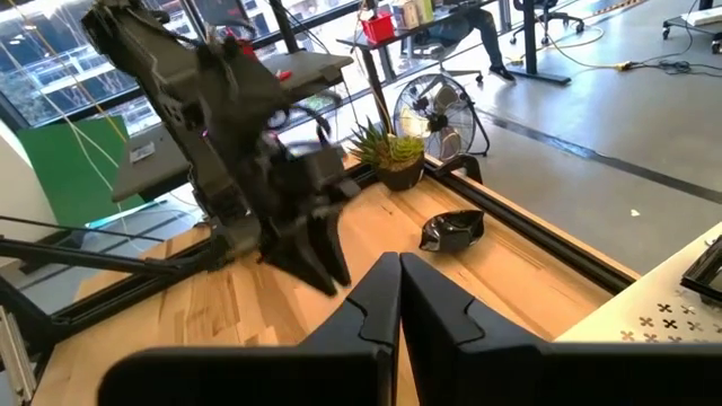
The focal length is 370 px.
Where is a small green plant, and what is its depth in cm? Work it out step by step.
Location: (387, 151)
Edge pixels: (355, 136), (416, 160)
Size in pixels = √((416 − 355)² + (160 − 136)²) = 66 px
Actual size ≈ 12.2 cm
Depth = focal length × actual size / size in pixels = 370 × 12.2 / 66 = 68.4 cm
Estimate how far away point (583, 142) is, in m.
2.174
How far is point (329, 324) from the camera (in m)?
0.064
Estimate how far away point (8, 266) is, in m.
2.986
